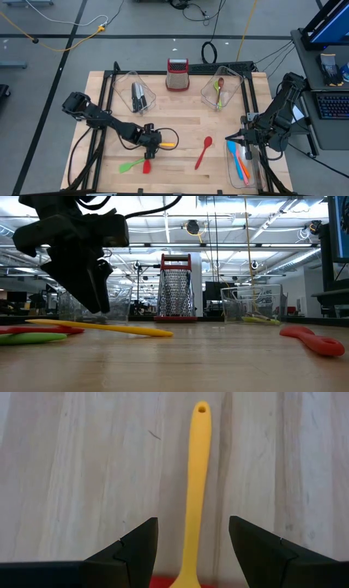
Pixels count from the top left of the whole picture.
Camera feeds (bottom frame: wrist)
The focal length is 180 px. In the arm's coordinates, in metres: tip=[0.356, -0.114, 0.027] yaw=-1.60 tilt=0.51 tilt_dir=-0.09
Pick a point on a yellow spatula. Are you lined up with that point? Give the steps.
Yellow spatula: at (196, 473)
Spot straight below the gripper: (189, 522)
Error right in the picture: about 0.006 m
Error up in the picture: about 0.036 m
Picture right, in the arm's axes = (cos(yaw), sin(yaw)) = (cos(-1.60), sin(-1.60)) = (-0.029, -1.000)
Picture up, in the arm's axes = (-sin(yaw), cos(yaw)) = (1.000, -0.029)
Move = error right * picture right + error up * picture up = 0.006 * (-0.029, -1.000) + 0.036 * (1.000, -0.029) = (0.036, -0.007) m
Target = tip + move = (0.356, -0.114) + (0.036, -0.007) = (0.392, -0.121) m
Distance to move = sqrt(0.036^2 + (-0.007)^2) = 0.037 m
Lined up (within 0.02 m)? 0.037 >= 0.02, so no
